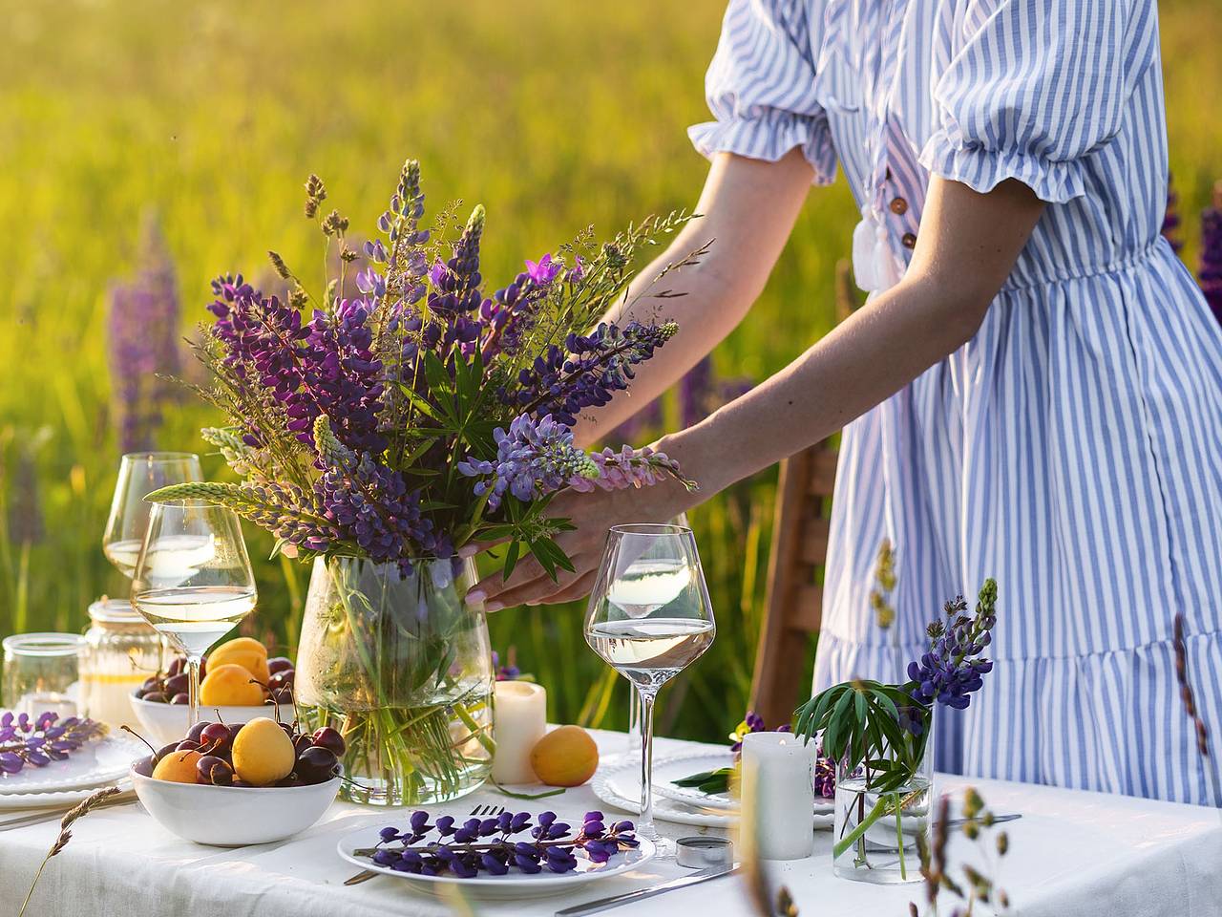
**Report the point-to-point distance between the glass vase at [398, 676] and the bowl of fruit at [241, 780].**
A straight line from the glass vase at [398, 676] to the bowl of fruit at [241, 780] would be 0.15 m long.

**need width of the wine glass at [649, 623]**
A grasp on the wine glass at [649, 623] requires a jaw opening of about 0.09 m.

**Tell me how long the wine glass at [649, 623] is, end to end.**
End to end, the wine glass at [649, 623] spans about 0.23 m.

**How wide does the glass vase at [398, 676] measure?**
Width-wise, the glass vase at [398, 676] comes in at 0.15 m.

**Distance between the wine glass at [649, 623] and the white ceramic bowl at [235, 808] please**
Measured in 3D, the distance from the wine glass at [649, 623] to the white ceramic bowl at [235, 808] is 0.31 m.

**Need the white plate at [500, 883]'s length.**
The overall length of the white plate at [500, 883] works out to 0.20 m.

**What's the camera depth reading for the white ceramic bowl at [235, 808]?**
Along the camera's viewing axis, the white ceramic bowl at [235, 808] is 1.55 m out.

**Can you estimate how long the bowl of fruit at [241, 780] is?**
A ruler laid along the bowl of fruit at [241, 780] would read about 0.14 m.

